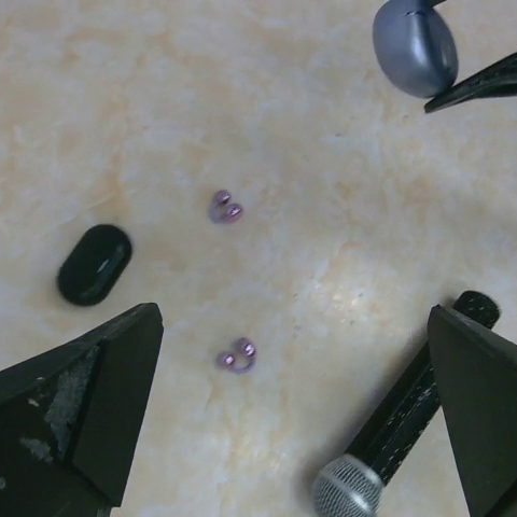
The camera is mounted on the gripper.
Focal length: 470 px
Compared with the right side of the image, does the left side show more or less of the closed black oval case @ (95, 265)? Format: JSON
=> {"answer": "more"}
Which side of centre, left or right, is the only one the closed grey rounded charging case @ (414, 45) is absent from? Format: JSON
=> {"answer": "left"}
